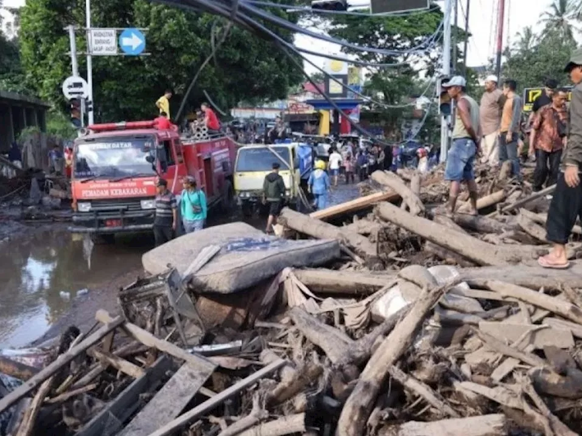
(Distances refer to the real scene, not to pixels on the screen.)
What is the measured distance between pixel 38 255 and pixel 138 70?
453 inches

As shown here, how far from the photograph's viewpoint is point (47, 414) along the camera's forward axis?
13.6 feet

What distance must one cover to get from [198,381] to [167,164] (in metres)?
9.32

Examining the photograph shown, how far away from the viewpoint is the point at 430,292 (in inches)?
156

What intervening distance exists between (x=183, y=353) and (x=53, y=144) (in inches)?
870

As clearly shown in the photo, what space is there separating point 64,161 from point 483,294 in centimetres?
1993

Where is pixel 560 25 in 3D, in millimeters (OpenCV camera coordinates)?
(18858, -13478, 43401)

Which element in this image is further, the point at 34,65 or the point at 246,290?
the point at 34,65

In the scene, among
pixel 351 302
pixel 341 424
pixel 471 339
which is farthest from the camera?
pixel 351 302

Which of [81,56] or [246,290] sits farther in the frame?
[81,56]

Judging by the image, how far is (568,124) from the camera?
15.5 feet

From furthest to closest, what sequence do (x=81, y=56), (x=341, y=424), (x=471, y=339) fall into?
(x=81, y=56) > (x=471, y=339) > (x=341, y=424)

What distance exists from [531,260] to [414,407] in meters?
2.21

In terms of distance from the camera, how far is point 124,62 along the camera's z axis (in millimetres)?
22621

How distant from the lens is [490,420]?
332 centimetres

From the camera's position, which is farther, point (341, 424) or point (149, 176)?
point (149, 176)

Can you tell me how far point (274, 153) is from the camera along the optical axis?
16.7 m

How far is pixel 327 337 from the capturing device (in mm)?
4503

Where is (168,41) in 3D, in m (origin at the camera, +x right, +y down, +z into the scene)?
(-4.31, -6.26, 21.99)

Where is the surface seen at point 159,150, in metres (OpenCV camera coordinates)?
(-2.70, -1.39, 12.79)

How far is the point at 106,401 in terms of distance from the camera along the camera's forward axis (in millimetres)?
4401

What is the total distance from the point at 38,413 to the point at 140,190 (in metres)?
8.62

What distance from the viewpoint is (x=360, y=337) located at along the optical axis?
4.69 meters
